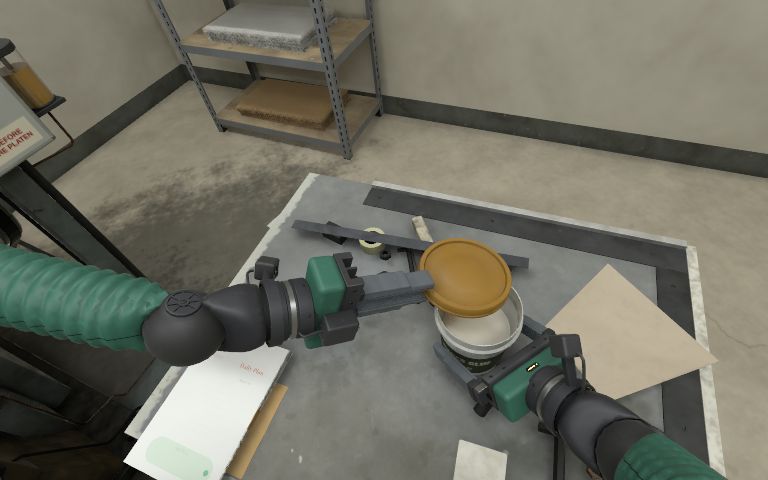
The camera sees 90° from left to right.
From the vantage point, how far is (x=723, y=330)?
1.313 meters

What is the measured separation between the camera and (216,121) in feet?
7.503

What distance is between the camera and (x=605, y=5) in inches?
58.80

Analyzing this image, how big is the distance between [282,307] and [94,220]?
2.085m

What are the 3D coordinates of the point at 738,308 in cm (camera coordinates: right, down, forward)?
(124.2, 24.0, 135.6)

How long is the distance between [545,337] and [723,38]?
64.17 inches

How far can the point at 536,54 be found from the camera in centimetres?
172.5

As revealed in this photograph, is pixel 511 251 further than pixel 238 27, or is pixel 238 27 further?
pixel 238 27

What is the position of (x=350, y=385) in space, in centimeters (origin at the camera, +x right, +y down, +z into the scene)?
(-5.3, 23.0, 61.3)

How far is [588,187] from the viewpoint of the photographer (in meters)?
1.783

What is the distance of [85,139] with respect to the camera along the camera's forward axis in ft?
7.480

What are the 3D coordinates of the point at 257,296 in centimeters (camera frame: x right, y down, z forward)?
(-12.3, 5.5, 37.7)

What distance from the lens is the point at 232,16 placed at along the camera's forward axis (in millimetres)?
1945

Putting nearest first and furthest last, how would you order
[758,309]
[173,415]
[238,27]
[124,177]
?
[173,415] < [758,309] < [238,27] < [124,177]

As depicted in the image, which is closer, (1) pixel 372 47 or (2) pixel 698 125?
(2) pixel 698 125

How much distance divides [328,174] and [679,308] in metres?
1.638

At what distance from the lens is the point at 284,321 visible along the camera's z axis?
1.249ft

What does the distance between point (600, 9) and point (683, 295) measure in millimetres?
1353

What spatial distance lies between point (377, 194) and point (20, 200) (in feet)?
2.590

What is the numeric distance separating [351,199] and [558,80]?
1.401 m

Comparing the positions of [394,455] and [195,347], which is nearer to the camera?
[195,347]

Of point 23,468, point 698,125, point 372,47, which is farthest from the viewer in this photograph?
point 372,47

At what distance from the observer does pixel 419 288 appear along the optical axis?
18.31 inches
